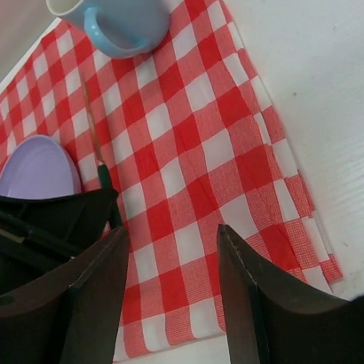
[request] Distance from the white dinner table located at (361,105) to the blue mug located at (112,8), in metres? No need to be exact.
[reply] about 0.22 m
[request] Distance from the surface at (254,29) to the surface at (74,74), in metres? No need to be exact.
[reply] about 0.25 m
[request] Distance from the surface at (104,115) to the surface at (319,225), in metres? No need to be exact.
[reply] about 0.27 m
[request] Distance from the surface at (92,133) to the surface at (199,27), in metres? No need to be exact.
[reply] about 0.17 m
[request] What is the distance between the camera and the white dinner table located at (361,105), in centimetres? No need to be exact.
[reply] about 24 cm
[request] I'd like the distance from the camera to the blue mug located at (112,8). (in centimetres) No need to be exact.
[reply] about 31 cm
